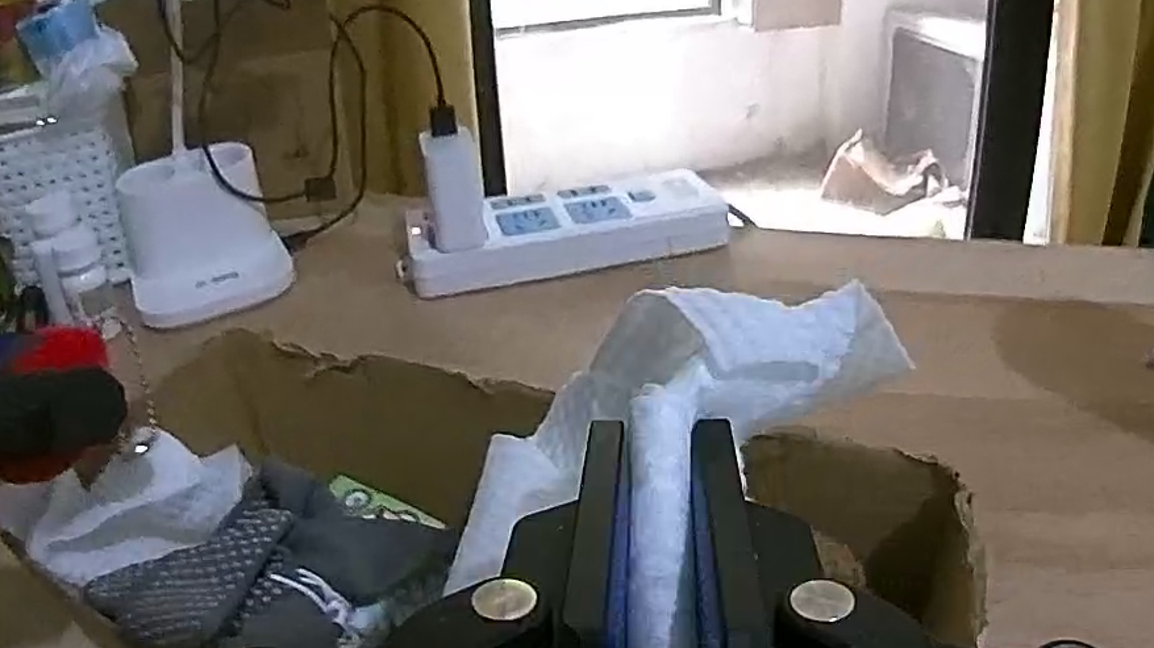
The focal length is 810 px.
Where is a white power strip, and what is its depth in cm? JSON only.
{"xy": [633, 220], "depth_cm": 46.6}
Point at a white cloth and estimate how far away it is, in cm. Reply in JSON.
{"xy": [150, 505], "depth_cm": 19.3}
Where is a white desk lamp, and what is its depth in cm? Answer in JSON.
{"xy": [208, 255], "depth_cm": 44.0}
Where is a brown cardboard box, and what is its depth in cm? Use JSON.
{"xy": [405, 427], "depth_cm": 25.8}
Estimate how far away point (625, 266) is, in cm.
47.1
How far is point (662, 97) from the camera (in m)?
2.443
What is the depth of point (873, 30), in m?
2.514
